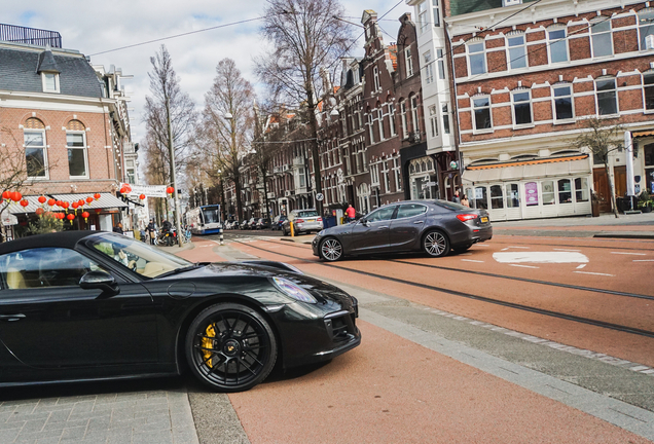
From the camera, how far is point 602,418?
3.26m

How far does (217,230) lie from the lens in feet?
195

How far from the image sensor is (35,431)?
3.63m

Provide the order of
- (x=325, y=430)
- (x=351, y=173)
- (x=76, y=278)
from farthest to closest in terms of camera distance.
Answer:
(x=351, y=173)
(x=76, y=278)
(x=325, y=430)

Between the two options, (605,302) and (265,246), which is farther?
(265,246)

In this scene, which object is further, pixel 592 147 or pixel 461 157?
pixel 461 157

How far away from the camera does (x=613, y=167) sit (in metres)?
29.8

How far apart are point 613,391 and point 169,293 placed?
3.15 meters

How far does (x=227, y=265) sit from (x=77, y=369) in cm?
148

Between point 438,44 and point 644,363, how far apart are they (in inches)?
1196

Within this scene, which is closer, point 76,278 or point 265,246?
point 76,278

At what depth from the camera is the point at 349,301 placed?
15.6 ft

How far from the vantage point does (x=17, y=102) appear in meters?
30.0

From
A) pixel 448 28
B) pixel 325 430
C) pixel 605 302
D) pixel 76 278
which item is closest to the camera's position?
pixel 325 430

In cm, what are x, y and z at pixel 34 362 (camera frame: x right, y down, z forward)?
(-216, 104, 417)

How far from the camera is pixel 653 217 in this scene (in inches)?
846

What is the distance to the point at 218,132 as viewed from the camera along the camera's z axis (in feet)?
186

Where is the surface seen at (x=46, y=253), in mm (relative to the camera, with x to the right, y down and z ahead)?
(-2204, 247, 4441)

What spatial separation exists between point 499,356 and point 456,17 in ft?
97.3

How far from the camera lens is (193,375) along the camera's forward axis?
4.49 meters

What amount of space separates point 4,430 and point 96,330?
84cm

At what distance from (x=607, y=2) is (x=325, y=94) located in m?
16.1

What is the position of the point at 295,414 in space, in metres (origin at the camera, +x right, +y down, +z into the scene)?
(-0.20, 1.26, 3.69)
